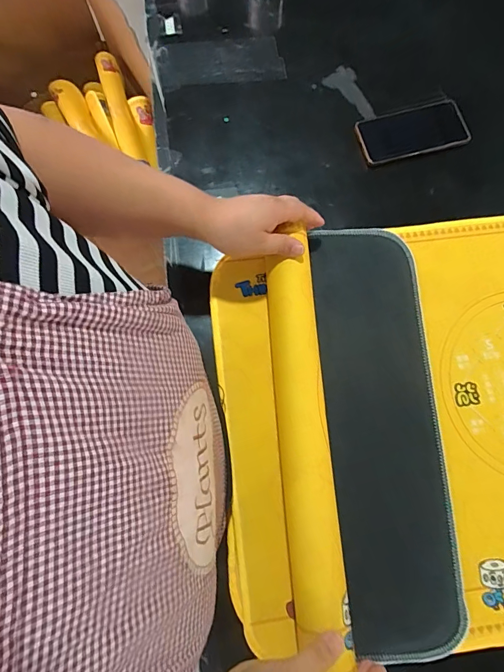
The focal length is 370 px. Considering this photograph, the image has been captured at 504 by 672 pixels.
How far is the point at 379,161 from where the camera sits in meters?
0.571

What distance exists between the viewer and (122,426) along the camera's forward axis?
0.214 meters

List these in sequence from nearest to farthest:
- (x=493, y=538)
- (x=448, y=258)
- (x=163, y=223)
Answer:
(x=163, y=223)
(x=493, y=538)
(x=448, y=258)

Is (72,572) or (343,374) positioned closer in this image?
(72,572)

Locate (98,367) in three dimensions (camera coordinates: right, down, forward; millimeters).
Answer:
(-87, 18, 209)

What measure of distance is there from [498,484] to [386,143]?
503 millimetres

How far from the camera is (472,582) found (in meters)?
0.423

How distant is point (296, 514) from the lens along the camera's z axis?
0.401 metres

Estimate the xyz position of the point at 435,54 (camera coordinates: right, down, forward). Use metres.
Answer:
(0.319, -0.489, 0.642)

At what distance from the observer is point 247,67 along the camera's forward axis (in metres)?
0.611

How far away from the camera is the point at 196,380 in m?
0.285

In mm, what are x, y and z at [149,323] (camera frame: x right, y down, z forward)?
(-68, -9, 246)

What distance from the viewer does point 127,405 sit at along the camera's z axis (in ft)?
0.719

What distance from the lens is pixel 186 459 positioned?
0.257 meters

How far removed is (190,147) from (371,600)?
66.1 centimetres

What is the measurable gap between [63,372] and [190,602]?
17.4 centimetres

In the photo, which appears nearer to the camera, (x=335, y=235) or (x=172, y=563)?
(x=172, y=563)

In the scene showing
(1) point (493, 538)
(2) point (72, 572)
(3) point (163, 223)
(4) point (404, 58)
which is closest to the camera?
(2) point (72, 572)

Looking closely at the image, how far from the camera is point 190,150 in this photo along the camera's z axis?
1.898ft

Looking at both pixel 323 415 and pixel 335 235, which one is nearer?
pixel 323 415

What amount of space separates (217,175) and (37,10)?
3.306ft

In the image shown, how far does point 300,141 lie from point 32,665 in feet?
2.099

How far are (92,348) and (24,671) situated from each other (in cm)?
14.5
